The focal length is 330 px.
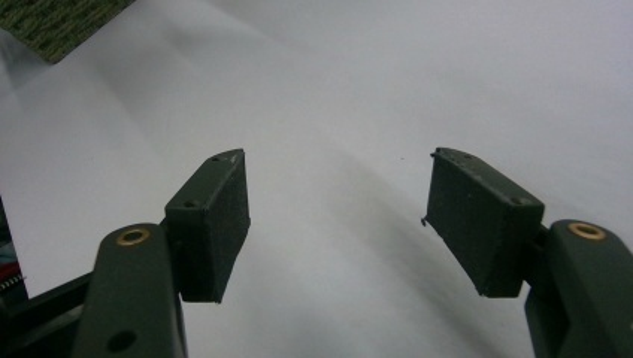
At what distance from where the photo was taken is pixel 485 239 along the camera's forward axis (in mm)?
77

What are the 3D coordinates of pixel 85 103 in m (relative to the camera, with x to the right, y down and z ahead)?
(-0.185, -0.061, 0.259)

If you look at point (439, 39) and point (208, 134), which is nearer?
point (439, 39)

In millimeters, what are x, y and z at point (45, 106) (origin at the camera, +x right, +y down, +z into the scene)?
(-232, -62, 277)

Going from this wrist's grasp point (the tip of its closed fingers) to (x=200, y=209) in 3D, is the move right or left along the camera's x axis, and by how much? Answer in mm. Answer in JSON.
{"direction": "left", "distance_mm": 34}

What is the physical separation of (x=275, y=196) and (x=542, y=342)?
0.398 ft

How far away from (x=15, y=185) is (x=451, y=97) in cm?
29.9

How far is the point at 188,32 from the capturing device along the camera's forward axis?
0.266m

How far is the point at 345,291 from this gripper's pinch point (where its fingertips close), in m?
0.043

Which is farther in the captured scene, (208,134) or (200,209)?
(208,134)

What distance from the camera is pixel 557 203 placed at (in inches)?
4.78

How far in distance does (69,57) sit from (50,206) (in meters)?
0.173

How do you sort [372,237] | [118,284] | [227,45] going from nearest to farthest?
[118,284], [372,237], [227,45]

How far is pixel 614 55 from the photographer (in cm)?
14.2

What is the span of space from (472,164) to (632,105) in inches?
3.79

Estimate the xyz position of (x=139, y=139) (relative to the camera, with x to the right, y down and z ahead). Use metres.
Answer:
(-0.117, -0.026, 0.215)

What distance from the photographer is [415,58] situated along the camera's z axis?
176 mm

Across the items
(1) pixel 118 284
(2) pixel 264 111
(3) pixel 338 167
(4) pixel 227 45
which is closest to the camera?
(1) pixel 118 284

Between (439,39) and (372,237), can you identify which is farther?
(439,39)

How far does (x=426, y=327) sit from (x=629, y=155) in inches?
3.92

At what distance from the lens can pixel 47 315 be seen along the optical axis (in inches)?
2.45

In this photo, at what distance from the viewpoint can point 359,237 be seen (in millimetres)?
140

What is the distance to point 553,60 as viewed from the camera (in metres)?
0.151

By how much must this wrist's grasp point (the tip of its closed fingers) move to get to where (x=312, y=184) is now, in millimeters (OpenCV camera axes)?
(-10, -4, 48)

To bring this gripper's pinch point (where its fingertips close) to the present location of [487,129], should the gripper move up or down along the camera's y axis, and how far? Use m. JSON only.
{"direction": "up", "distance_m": 0.029}

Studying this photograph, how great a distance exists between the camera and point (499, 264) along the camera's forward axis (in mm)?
74
